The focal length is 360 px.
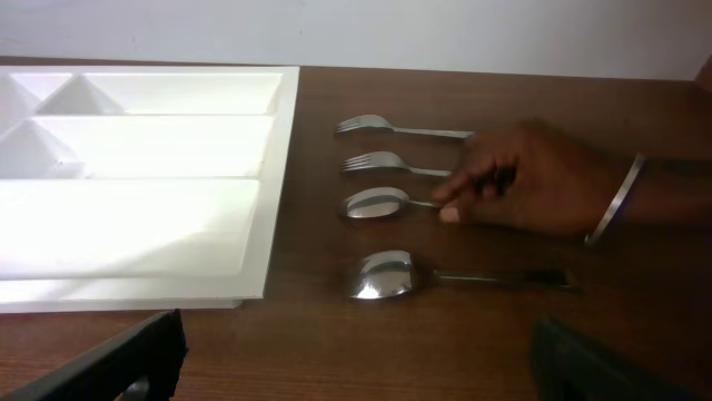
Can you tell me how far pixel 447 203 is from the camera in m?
0.322

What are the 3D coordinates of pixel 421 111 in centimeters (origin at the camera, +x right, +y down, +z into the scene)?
(9.2, -11.7, 48.7)

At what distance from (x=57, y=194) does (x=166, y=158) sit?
110 millimetres

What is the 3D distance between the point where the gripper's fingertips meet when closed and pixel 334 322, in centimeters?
17.0

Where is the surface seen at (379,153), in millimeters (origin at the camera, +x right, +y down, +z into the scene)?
(29, -49, 390)

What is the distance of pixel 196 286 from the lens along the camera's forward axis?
0.219 metres

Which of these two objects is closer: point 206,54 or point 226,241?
point 226,241

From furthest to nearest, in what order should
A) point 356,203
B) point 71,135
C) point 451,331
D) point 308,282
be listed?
1. point 71,135
2. point 356,203
3. point 308,282
4. point 451,331

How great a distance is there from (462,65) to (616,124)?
0.770ft

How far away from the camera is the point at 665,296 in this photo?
0.900ft

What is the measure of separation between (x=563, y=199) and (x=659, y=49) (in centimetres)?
50.2

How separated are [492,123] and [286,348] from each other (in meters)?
0.375

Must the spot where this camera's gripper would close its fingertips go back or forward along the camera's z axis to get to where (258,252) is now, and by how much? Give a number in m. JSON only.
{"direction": "forward", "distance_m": 0.144}

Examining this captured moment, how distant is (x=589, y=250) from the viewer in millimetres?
309

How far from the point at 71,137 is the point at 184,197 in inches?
7.04

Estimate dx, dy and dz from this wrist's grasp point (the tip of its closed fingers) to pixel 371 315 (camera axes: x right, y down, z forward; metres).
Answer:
(0.013, 0.049, 0.165)

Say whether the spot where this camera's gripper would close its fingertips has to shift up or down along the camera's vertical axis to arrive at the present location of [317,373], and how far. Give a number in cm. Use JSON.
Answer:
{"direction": "down", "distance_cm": 7.6}

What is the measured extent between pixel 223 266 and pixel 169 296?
7.9cm

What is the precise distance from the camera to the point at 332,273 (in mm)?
287

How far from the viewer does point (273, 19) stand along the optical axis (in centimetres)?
54.2

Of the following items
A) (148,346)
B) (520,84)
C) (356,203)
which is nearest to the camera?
(148,346)

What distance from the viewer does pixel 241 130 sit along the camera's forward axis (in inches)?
14.51

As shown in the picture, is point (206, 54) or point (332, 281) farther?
point (206, 54)

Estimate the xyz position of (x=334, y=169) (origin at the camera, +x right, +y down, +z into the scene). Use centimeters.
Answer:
(-2.0, -3.1, 38.9)

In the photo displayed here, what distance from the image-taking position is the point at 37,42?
56.6cm

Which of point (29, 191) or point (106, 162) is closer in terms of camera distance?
point (29, 191)

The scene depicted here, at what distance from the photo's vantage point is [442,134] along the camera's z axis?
0.441 m
